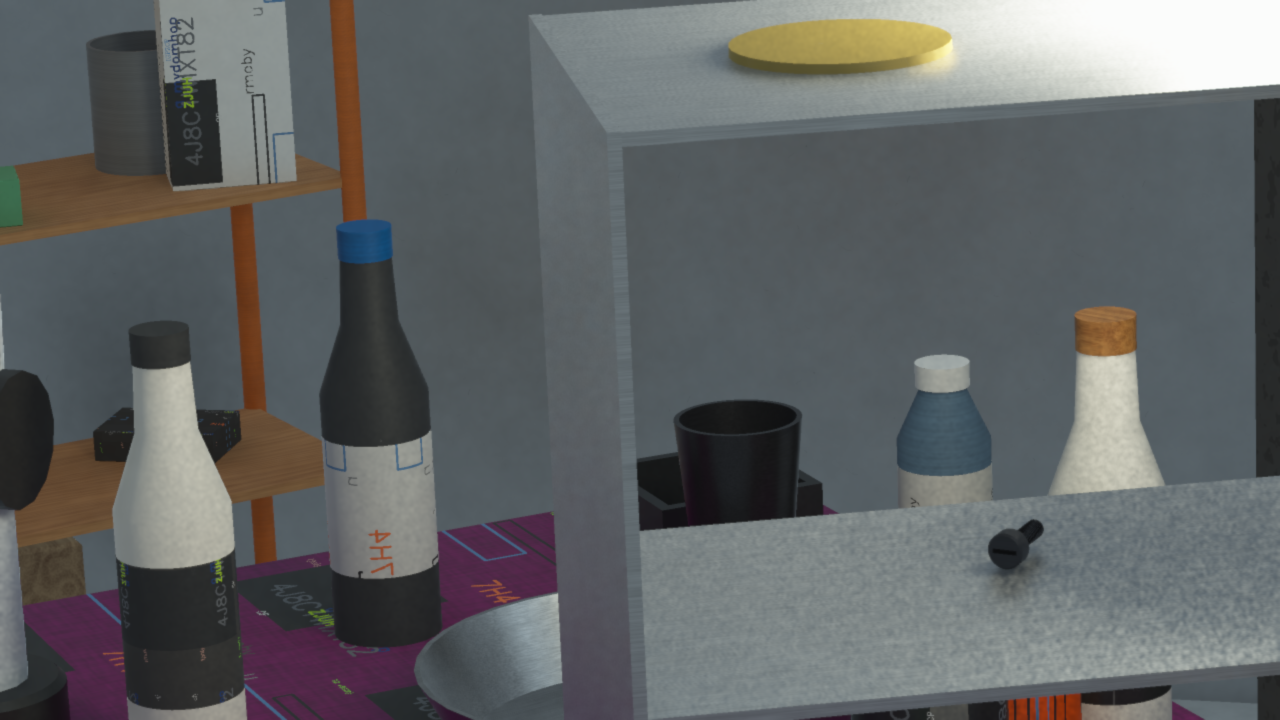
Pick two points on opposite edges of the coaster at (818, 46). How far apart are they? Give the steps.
True span ≈ 8.6 cm
Opposite edges: (728, 46), (951, 46)
Span in the image = 951 - 728 = 223 px
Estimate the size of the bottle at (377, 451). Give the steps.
True span ≈ 23.6 cm
Opposite edges: (362, 220), (390, 646)
Span in the image = √((390 - 362)² + (646 - 220)²) = 427 px
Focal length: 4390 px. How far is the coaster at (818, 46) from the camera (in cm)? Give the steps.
Depth = focal length · true span / span in the image = 4390 · 8.6 / 223 = 169.3 cm
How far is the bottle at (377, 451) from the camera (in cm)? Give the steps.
Depth = focal length · true span / span in the image = 4390 · 23.6 / 427 = 242.6 cm
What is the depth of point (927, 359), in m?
2.401
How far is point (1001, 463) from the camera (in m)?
4.884
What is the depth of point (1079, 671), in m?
1.653
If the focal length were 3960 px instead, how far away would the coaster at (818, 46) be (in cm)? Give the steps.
Depth = focal length · true span / span in the image = 3960 · 8.6 / 223 = 152.7 cm
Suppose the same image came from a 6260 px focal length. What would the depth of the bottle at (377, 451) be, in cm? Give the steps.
Depth = focal length · true span / span in the image = 6260 · 23.6 / 427 = 346.0 cm
